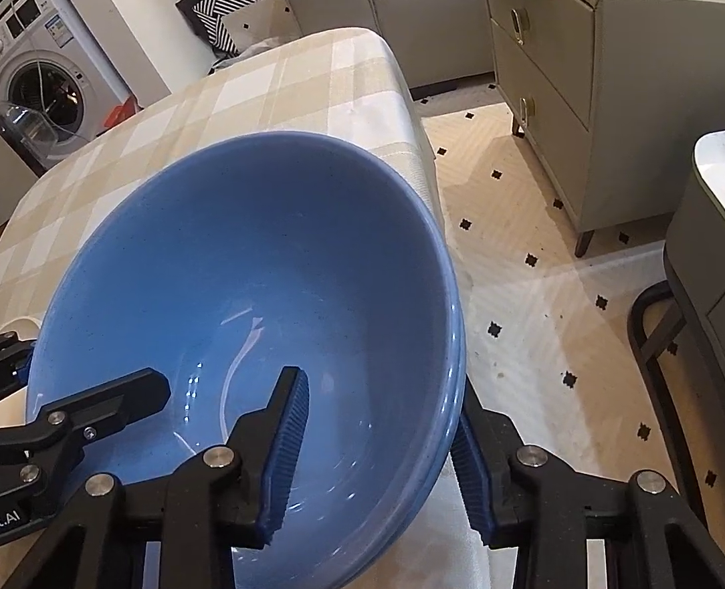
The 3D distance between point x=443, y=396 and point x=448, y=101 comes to 1074 mm.
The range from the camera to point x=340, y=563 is 71 mm.
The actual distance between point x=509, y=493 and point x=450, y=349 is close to 34 mm.
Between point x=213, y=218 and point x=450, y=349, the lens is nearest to point x=450, y=349.
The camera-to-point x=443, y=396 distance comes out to 84 mm.
